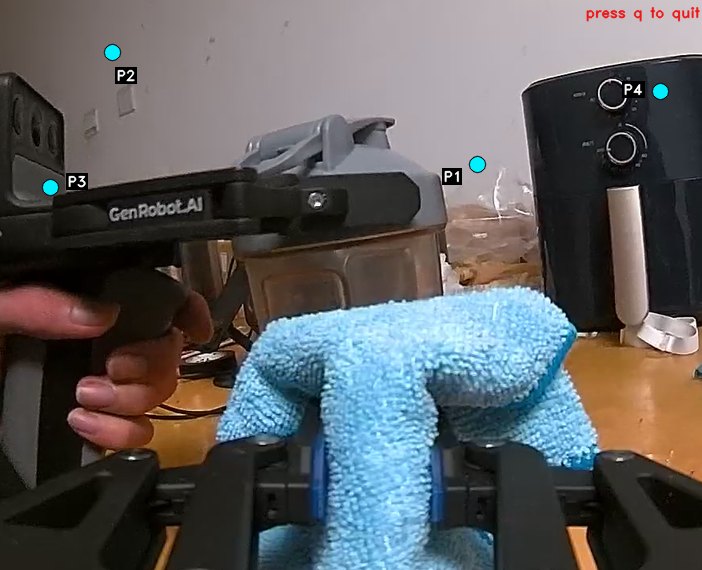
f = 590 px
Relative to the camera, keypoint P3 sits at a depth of twenty-four centimetres.
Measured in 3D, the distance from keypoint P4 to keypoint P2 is one hundred seventy-three centimetres.
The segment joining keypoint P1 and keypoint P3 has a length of ninety-eight centimetres.
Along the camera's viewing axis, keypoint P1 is one hundred twelve centimetres out.
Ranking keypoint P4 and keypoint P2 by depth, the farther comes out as keypoint P2.
